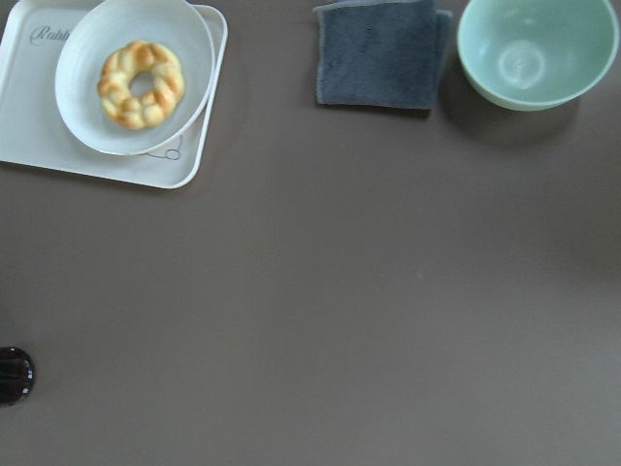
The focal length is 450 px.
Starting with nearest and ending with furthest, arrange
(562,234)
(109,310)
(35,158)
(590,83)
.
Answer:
(590,83)
(562,234)
(109,310)
(35,158)

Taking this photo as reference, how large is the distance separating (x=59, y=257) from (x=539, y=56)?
56.2 cm

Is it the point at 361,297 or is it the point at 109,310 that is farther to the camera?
the point at 109,310

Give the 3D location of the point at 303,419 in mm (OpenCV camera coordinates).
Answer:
(-8, 186, 444)

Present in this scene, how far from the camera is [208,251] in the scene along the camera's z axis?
0.487 m

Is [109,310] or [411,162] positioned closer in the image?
[411,162]

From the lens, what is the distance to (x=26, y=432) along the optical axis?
1.621 feet

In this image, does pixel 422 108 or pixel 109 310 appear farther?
pixel 109 310

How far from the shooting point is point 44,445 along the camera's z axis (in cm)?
48.8

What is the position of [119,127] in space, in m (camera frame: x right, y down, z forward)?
(-0.223, -0.121, 0.522)

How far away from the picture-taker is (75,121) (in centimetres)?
53.1

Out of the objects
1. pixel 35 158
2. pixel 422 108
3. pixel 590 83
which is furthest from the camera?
pixel 35 158

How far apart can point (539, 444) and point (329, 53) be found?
439 millimetres

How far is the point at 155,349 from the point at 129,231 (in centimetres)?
13.4

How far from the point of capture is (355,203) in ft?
1.529

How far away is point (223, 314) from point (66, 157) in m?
0.272

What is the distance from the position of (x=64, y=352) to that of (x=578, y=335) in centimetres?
53.0

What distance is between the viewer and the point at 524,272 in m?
0.428

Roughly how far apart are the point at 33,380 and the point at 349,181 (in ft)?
1.360

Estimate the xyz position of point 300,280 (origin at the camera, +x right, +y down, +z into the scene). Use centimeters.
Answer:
(-1.2, 5.0, 46.5)

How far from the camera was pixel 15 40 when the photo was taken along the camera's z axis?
1.879 ft

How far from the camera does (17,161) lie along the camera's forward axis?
0.541 meters

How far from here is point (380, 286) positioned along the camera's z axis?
450 mm
